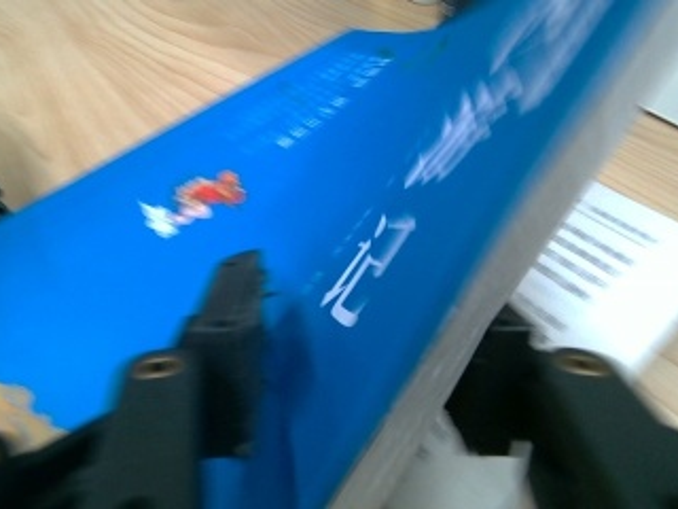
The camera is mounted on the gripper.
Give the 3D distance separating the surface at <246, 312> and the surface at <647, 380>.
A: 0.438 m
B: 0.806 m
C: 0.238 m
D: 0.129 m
D
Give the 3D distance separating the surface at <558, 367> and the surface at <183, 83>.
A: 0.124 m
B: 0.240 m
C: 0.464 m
B
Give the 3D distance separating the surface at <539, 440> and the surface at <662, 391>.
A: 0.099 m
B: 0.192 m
A
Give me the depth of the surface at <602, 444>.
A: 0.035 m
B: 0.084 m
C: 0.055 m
C
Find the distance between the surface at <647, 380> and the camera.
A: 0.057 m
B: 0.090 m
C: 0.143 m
C
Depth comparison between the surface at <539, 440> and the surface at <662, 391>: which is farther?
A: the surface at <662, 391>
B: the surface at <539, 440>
A
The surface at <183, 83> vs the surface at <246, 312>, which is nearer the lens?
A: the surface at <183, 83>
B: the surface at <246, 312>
B
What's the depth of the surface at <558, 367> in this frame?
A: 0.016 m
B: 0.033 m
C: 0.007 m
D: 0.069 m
D
